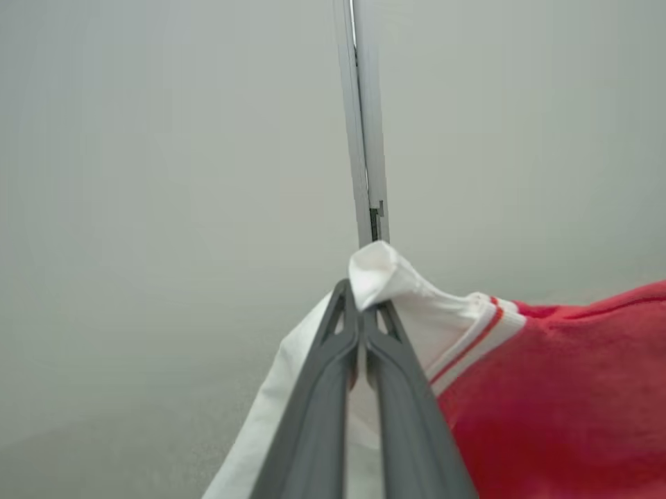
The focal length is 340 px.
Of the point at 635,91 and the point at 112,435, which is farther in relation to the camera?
the point at 635,91

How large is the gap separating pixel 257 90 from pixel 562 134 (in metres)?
0.680

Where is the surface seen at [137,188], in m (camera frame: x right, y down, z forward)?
(-0.345, -0.107, 0.639)

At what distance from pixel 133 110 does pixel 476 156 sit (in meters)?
0.660

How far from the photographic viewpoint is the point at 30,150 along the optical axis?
59.5 cm

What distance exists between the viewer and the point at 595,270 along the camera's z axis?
0.871 meters

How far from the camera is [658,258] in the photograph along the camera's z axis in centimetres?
90.2

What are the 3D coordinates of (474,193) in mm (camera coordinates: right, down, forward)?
(322, -128, 752)

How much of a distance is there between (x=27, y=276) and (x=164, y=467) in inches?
21.27

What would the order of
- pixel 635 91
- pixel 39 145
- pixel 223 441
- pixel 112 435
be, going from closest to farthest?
pixel 223 441, pixel 112 435, pixel 39 145, pixel 635 91

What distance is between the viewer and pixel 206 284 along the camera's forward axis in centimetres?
70.4

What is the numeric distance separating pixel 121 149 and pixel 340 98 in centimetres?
39.5

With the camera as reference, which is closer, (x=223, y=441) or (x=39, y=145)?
(x=223, y=441)

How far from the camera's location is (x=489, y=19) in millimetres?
656

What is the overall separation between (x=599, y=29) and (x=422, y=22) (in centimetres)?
42.4

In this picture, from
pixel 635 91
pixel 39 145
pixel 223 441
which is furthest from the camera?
pixel 635 91

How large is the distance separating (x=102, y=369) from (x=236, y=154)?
1.674ft

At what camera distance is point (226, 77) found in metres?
0.619

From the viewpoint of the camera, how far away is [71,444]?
362 millimetres

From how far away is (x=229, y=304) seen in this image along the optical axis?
2.371 feet

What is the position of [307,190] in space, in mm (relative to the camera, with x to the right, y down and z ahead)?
(-49, -118, 692)

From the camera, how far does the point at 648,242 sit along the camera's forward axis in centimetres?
87.8

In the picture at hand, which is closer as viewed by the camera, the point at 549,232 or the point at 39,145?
the point at 39,145
